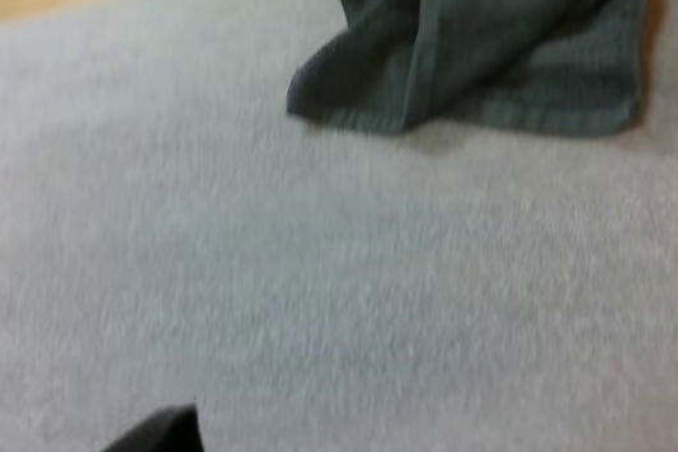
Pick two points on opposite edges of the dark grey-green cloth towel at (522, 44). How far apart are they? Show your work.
Real size ~ 20.3 cm
Opposite edges: (326, 44), (640, 44)
Size in pixels = 640 - 326 = 314 px
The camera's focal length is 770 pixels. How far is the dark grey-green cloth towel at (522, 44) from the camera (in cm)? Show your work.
Depth = focal length * real size / size in pixels = 770 * 20.3 / 314 = 49.8 cm
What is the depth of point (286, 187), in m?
0.52
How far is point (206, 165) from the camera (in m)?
0.55
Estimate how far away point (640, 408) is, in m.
0.39
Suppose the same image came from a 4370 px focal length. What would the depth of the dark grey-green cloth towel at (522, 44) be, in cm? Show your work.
Depth = focal length * real size / size in pixels = 4370 * 20.3 / 314 = 282.5 cm
